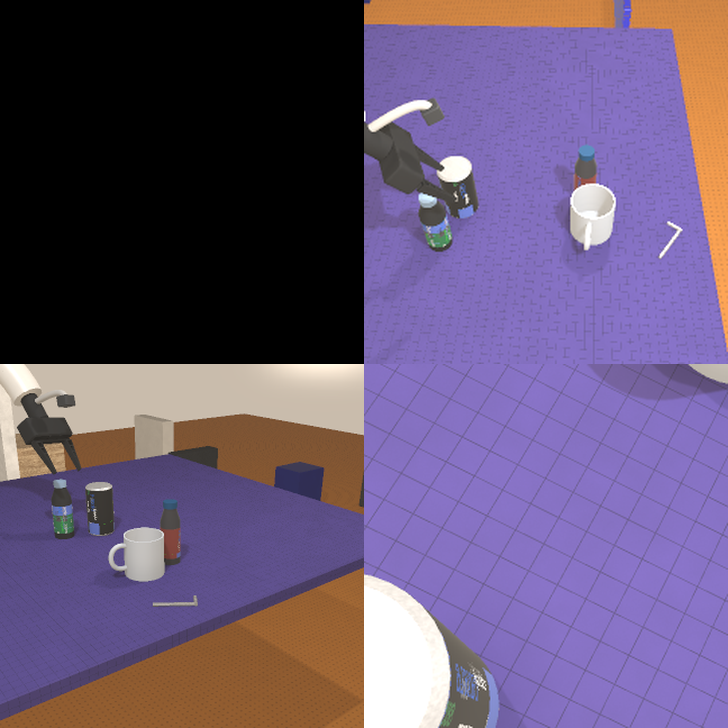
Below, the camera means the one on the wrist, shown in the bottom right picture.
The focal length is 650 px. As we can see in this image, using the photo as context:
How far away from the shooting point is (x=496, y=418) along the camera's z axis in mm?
352

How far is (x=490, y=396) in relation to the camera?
0.36 meters

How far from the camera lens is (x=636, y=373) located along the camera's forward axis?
357 mm

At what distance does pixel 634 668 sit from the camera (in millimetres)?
308

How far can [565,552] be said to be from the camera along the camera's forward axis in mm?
328

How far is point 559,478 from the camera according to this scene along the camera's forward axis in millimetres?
340
